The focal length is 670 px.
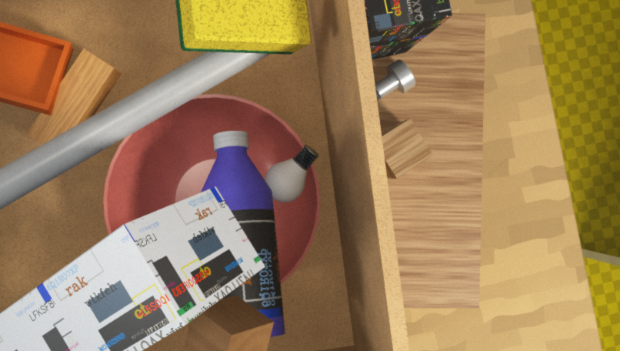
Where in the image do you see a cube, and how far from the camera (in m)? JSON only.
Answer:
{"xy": [403, 148], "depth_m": 0.623}

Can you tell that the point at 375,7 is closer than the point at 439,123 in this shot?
Yes

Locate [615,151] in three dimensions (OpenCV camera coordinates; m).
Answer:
(0.602, -0.048, 1.323)

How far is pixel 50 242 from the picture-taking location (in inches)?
24.94

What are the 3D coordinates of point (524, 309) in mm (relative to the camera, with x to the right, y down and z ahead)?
(216, 135, 676)

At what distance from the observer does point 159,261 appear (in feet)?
1.230

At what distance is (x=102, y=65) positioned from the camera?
603 millimetres

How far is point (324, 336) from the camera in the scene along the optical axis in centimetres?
65.6

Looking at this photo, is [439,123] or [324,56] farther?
[439,123]

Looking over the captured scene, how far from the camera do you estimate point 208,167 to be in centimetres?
64.2

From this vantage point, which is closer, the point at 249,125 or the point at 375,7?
the point at 375,7

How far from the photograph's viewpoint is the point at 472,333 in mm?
672

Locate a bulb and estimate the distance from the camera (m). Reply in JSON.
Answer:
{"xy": [290, 175], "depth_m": 0.582}

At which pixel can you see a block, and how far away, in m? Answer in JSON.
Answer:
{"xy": [76, 97], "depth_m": 0.601}

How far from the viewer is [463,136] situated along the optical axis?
2.196 feet

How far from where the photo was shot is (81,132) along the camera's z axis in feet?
1.555

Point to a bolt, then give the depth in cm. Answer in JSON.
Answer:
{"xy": [395, 79], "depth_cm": 64.0}

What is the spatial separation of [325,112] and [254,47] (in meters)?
0.180

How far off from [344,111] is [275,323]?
17.9 centimetres

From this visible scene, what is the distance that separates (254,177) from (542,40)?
0.940 meters

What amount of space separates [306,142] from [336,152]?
0.063 meters
